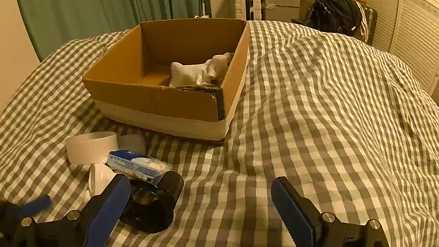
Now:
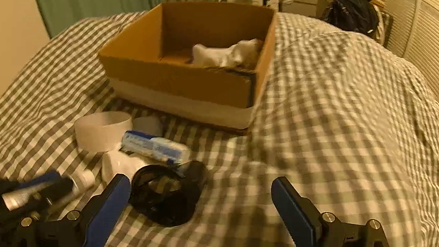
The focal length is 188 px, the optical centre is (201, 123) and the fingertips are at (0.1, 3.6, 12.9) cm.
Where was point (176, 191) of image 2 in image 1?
[157, 200]
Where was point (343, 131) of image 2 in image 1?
[313, 135]
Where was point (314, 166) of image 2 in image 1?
[281, 172]
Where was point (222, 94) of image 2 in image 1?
[194, 111]
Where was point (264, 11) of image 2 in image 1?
[236, 24]
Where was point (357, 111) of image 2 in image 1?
[330, 113]
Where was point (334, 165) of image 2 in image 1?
[301, 169]
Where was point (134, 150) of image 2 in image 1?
[118, 169]
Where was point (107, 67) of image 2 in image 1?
[91, 91]
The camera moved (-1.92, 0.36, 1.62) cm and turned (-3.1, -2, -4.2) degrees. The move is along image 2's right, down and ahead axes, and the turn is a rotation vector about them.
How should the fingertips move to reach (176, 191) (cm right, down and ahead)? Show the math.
Match in image 1: (157, 200)
Lens distortion: too large to triangulate
Estimated depth: about 14.4 cm
Right of the camera: about -2.0 cm
Down from the camera: about 5.5 cm
From the fingertips = (right, down, depth) - fingertips = (-2.0, 5.5, 14.4) - (0.1, 3.6, 12.9) = (-2.1, 1.9, 1.5) cm
Would closing now pinch that exact spot? no
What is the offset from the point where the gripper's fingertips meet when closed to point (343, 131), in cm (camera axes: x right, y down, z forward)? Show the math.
Match in image 1: (313, 135)
Lens distortion: too large to triangulate
Estimated depth: about 13.6 cm
Right of the camera: about 13.0 cm
Down from the camera: about 0.8 cm
From the fingertips = (right, down, depth) - fingertips = (13.0, 0.8, 13.6) - (0.1, 3.6, 12.9) = (12.9, -2.8, 0.7) cm
Would closing now pinch that exact spot? no
